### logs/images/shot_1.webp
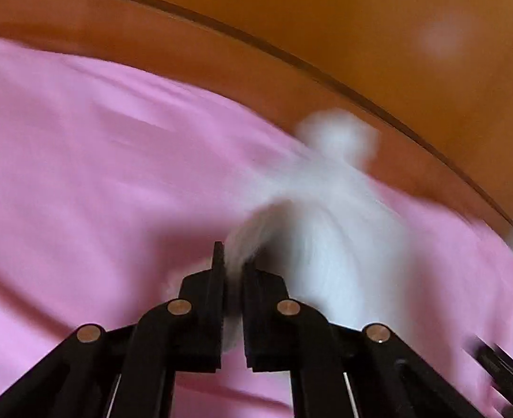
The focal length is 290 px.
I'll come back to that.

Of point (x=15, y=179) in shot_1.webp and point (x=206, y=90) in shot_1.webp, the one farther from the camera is point (x=206, y=90) in shot_1.webp.
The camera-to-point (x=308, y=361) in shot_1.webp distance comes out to 0.064 meters.
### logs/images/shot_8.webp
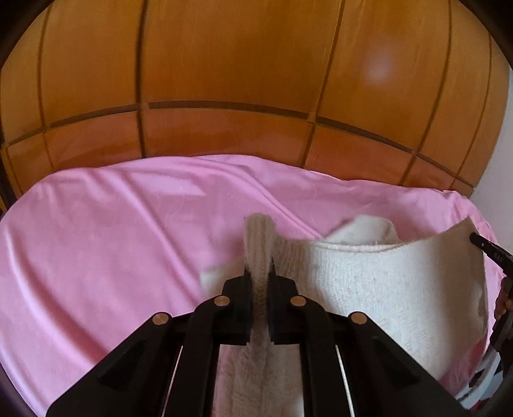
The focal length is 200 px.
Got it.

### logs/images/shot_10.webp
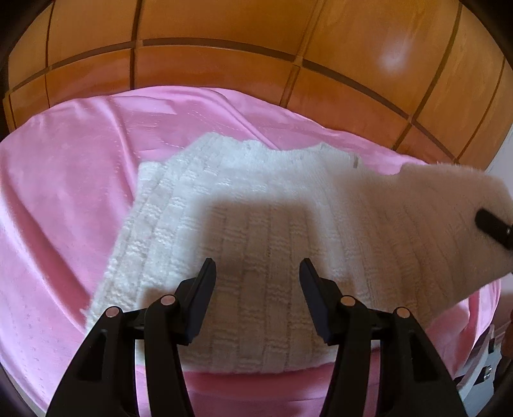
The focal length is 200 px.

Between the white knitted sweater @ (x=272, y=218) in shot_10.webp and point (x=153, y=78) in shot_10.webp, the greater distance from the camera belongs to point (x=153, y=78) in shot_10.webp.
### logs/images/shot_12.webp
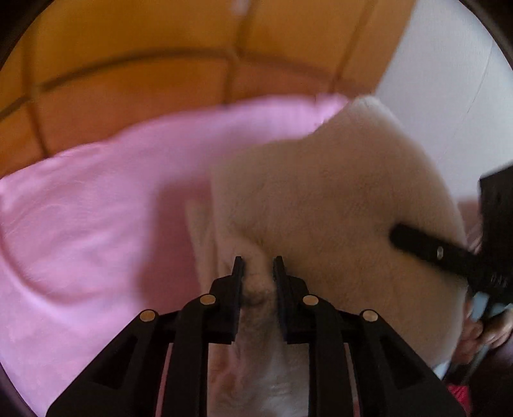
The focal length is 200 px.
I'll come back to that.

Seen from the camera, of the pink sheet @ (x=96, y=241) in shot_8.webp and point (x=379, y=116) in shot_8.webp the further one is point (x=379, y=116) in shot_8.webp.
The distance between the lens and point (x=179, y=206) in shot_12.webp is 0.205 meters.
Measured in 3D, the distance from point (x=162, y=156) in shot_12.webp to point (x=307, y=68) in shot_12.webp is 0.429 meters.
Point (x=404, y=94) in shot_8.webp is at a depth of 0.330 meters.
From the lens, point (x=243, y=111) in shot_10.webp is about 0.351 meters away.
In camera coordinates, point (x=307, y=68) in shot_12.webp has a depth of 0.399 meters.
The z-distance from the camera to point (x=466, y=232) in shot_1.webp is 0.698 meters.
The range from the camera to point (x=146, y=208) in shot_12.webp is 0.190 meters.
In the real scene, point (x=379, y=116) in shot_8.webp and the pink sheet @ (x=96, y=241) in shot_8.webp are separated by 0.641 meters, point to point.
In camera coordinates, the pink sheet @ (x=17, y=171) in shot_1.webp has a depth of 0.240 meters.
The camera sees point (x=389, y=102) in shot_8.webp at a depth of 0.355 meters.
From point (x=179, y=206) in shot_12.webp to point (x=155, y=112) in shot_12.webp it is 0.226 meters.
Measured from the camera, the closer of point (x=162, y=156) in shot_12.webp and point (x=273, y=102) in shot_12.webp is point (x=162, y=156) in shot_12.webp.
